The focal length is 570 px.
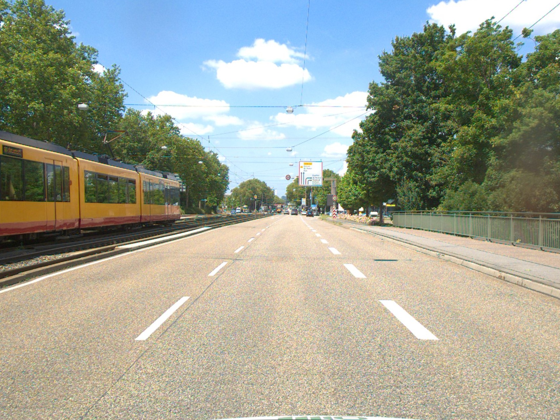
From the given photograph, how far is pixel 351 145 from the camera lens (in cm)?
5232

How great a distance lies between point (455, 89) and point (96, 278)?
1238 inches

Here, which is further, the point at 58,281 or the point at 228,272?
the point at 228,272

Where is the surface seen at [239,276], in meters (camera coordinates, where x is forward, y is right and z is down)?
(12.67, -0.90, 1.41)

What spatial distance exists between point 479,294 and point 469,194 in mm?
24476

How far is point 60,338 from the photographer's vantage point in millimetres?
6621

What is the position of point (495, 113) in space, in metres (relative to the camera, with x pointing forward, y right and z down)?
(36.77, 14.16, -6.05)

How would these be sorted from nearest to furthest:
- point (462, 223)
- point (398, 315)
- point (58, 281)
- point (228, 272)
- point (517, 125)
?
point (398, 315)
point (58, 281)
point (228, 272)
point (462, 223)
point (517, 125)

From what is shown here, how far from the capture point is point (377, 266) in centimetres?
1491

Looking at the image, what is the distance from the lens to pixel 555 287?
10.2 metres

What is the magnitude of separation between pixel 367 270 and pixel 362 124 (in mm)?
38573

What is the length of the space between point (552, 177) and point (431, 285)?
23433mm

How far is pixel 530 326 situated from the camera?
750cm

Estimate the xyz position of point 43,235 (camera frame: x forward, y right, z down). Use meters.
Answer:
(20.78, -8.60, 0.89)

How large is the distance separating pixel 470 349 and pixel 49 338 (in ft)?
15.7

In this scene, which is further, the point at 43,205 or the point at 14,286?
the point at 43,205

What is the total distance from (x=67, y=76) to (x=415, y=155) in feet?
90.9

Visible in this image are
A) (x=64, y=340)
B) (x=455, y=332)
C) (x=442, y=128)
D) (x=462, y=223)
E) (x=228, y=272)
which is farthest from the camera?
(x=442, y=128)

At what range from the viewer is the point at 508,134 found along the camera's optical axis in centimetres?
3442

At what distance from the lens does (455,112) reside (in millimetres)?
44362

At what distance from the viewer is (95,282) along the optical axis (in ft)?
36.8

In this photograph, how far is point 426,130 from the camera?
145ft
